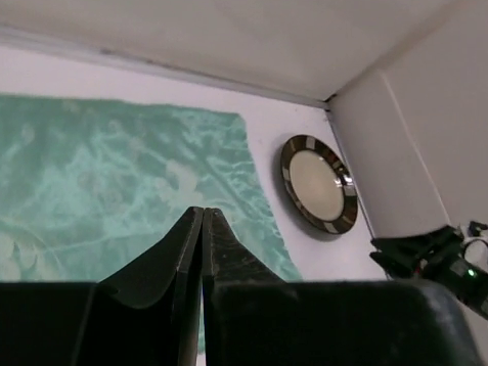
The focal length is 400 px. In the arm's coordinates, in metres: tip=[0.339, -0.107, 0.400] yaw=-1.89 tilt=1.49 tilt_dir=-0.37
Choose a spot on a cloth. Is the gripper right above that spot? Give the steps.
Cloth: at (73, 166)
Spot straight below the gripper: (12, 354)
Gap right in the image ≈ 0.015 m
Gap up in the image ≈ 0.235 m
Image right, in the arm's axes = (cos(yaw), sin(yaw)) = (cos(-1.89), sin(-1.89)) = (-0.314, -0.949)
Image up, in the arm's axes = (-sin(yaw), cos(yaw)) = (0.949, -0.314)
Move = gap right × image right + gap up × image up = 0.015 × (-0.314, -0.949) + 0.235 × (0.949, -0.314) = (0.218, -0.088) m
Target = tip + move = (0.339, -0.107) + (0.218, -0.088) = (0.557, -0.195) m
Distance to move = √(0.218² + (-0.088)²) = 0.235 m
Lined up (within 0.02 m)? 0.235 ≥ 0.02, so no
